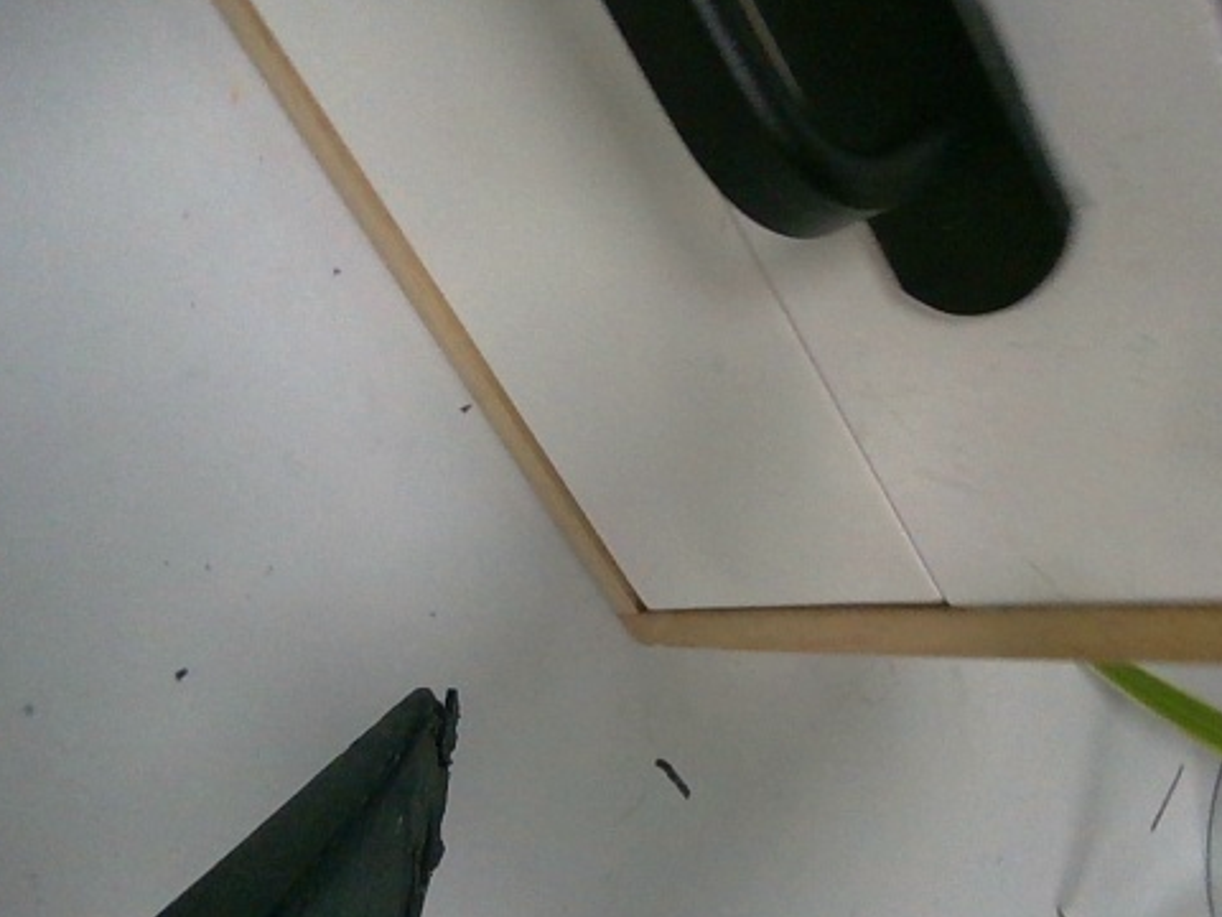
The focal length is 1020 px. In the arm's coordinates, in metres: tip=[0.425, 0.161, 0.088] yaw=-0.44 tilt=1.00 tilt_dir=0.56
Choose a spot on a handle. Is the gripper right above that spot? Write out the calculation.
Handle: pixel (815, 49)
Spot straight below the gripper: (285, 705)
Gap right in the picture ≈ -0.006 m (measured parallel to the ground, though from here the point appears right of the landing spot)
Gap up in the picture ≈ 0.068 m
Picture right, in the arm's axes = (cos(yaw), sin(yaw)) = (cos(-0.44), sin(-0.44)) = (0.905, -0.426)
Picture up, in the arm's axes = (-sin(yaw), cos(yaw)) = (0.426, 0.905)
Move = gap right × picture right + gap up × picture up = -0.006 × (0.905, -0.426) + 0.068 × (0.426, 0.905) = (0.024, 0.064) m
Goal = tip + move = (0.425, 0.161) + (0.024, 0.064) = (0.449, 0.225) m
Length of the move = √(0.024² + 0.064²) = 0.068 m
Lined up (within 0.02 m)? 0.068 ≥ 0.02, so no
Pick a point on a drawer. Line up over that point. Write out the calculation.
Drawer: pixel (1146, 406)
Spot straight below the gripper: (285, 705)
Gap right in the picture ≈ 0.051 m
Gap up in the picture ≈ 0.039 m
Picture right, in the arm's axes = (cos(yaw), sin(yaw)) = (cos(-0.44), sin(-0.44)) = (0.905, -0.426)
Picture up, in the arm's axes = (-sin(yaw), cos(yaw)) = (0.426, 0.905)
Move = gap right × picture right + gap up × picture up = 0.051 × (0.905, -0.426) + 0.039 × (0.426, 0.905) = (0.063, 0.014) m
Goal = tip + move = (0.425, 0.161) + (0.063, 0.014) = (0.488, 0.175) m
Length of the move = √(0.063² + 0.014²) = 0.065 m
Lined up already (within 0.02 m)? 0.065 ≥ 0.02, so no
